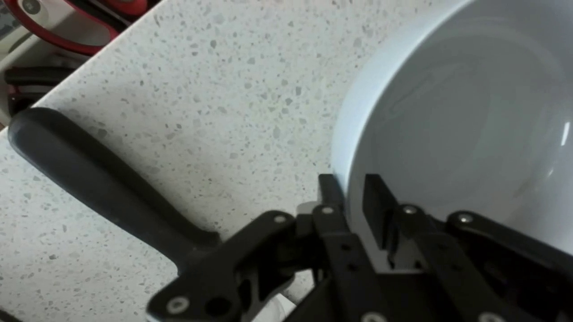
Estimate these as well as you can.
1. Q: distance between point <335, 82> and point <530, 215>? Use cm.
approximately 15.4 cm
2. Q: distance between point <76, 298> and point <66, 144>? Use cm.
approximately 11.6 cm
3. Q: distance between point <301, 124> and point <330, 276>? Use cm.
approximately 12.3 cm
4. Tell me if point <335, 82> is nearer to the camera than 46 cm.
yes
5. What's the depth to point <76, 298>? Use cm.
approximately 21.6 cm
6. Do you think point <301, 124> or point <330, 276> is closer to the camera?
point <330, 276>
